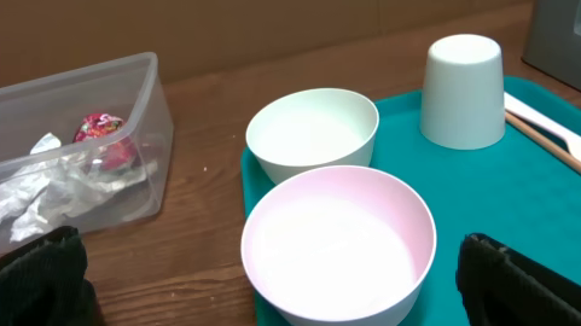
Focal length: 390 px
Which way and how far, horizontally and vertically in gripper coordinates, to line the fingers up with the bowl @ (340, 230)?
49mm to the right and 131mm down.

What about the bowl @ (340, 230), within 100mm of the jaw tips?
Nope.

